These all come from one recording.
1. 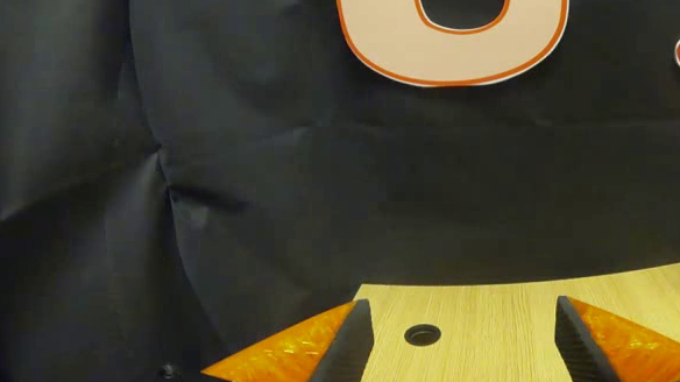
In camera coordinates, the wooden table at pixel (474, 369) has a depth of 46.4 cm.
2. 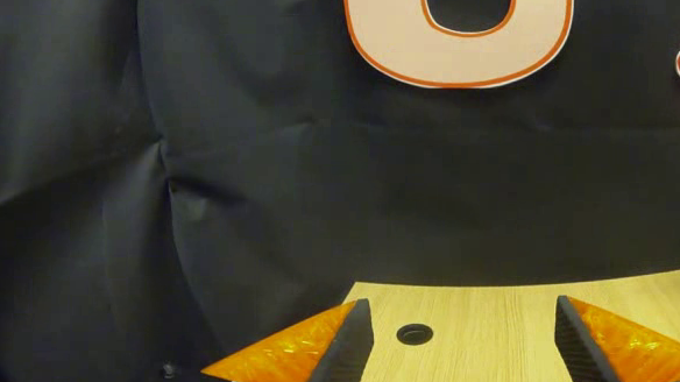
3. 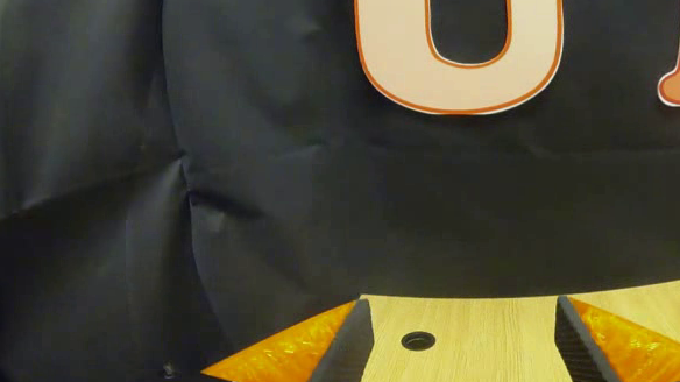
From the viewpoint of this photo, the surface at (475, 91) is 47.1 cm away.
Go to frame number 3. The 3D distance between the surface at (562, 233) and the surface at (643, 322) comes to 24.8 cm.
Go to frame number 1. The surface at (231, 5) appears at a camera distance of 46.9 cm.
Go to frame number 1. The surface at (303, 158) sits 59.8 cm from the camera.
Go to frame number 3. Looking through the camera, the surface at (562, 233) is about 52.3 cm away.
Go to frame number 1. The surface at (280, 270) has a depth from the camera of 65.2 cm.
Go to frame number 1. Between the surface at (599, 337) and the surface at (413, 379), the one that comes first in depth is the surface at (599, 337).
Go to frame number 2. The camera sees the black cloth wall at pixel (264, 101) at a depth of 54.9 cm.
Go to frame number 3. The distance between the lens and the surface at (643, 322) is 44.8 cm.
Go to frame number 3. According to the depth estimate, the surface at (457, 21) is 45.3 cm from the camera.
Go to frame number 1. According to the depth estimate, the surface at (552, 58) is 36.7 cm from the camera.
